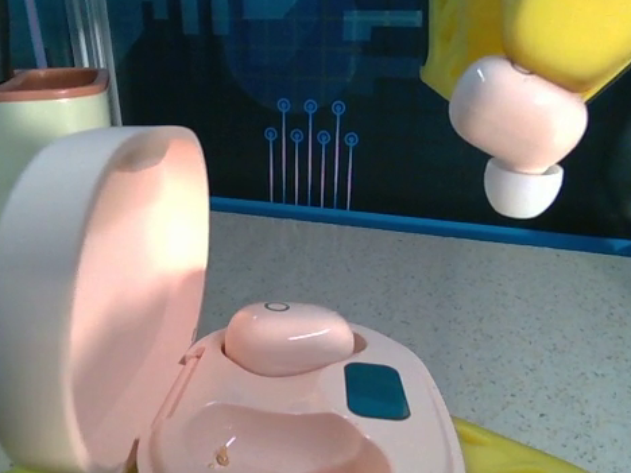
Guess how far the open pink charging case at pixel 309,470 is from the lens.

I'd estimate 2.4 inches.

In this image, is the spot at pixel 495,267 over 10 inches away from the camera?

Yep

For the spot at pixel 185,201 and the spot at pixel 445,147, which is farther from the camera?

The spot at pixel 445,147, by depth.

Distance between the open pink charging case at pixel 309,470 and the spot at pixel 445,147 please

Around 25.0 inches, point to point.

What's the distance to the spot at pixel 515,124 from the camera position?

The depth is 3.3 inches.

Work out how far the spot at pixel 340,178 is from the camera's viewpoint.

Close to 28.0 inches.

